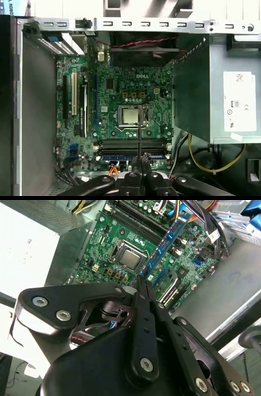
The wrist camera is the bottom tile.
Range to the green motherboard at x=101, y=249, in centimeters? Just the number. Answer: 32.6
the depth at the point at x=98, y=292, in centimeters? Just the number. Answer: 10.0
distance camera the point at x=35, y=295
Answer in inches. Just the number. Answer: 2.9
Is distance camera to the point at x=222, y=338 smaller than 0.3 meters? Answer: Yes.
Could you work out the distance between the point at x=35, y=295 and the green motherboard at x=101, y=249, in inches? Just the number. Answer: 10.6
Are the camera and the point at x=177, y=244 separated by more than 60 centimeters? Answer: No.
